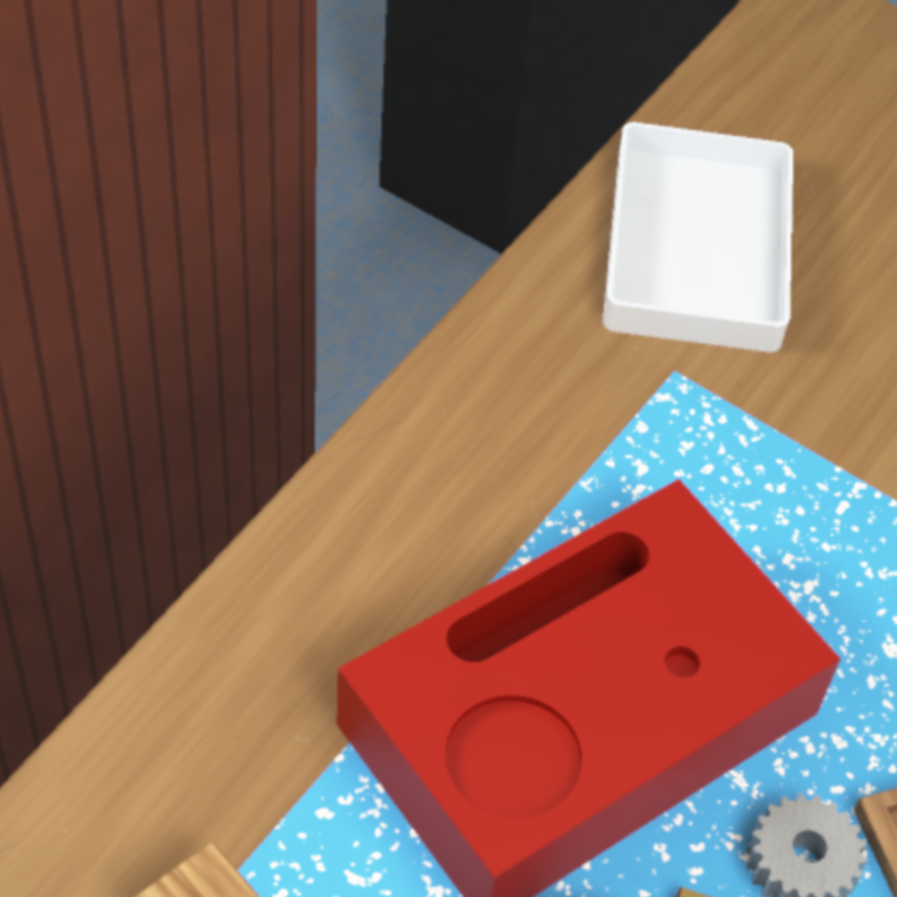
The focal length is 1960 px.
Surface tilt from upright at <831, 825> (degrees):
89°
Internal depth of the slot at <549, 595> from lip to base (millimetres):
26 mm
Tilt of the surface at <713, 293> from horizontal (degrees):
0°
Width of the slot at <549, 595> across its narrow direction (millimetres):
18 mm
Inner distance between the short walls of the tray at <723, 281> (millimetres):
103 mm
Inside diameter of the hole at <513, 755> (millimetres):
45 mm
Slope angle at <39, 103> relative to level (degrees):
90°
